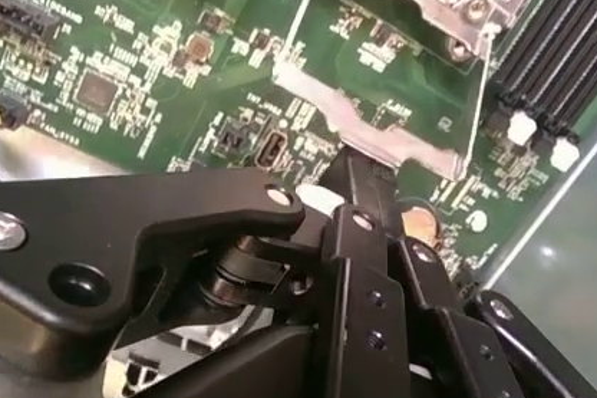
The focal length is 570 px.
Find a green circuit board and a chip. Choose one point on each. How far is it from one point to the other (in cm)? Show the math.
Green circuit board: pixel (151, 79), depth ≈ 18.8 cm
Chip: pixel (98, 91), depth ≈ 18.7 cm
Offset in the image plane ≈ 1.8 cm
Depth offset = 18.8 − 18.7 = 0.1 cm
Total distance = √(offset in the image plane² + depth offset²) = √(1.8² + 0.1²) = 1.8 cm
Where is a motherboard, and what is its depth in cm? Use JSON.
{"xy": [177, 19], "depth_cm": 18.0}
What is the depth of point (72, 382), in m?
0.07
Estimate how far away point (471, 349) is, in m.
0.09
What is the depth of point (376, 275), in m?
0.10
